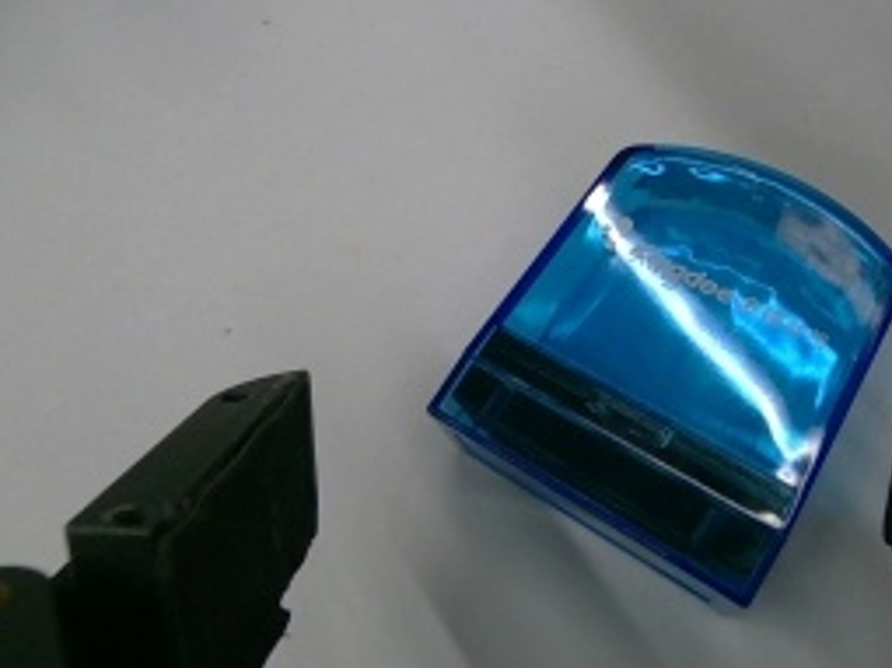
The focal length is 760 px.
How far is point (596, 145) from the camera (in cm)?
14.5
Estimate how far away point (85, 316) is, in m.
0.15
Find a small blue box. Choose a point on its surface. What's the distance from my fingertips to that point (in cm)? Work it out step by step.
Where the fingertips would meet: at (587, 401), depth ≈ 11.2 cm
Small blue box: at (648, 389), depth ≈ 10.7 cm
Ahead = object depth - fingertip depth = 10.7 - 11.2 = -0.5 cm
Right of the fingertips ≈ 0.8 cm
Down from the fingertips ≈ -0.2 cm
Total distance = √(ahead² + right² + down²) = √((-0.5)² + 0.8² + (-0.2)²) = 1.0 cm
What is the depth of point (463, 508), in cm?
12.5
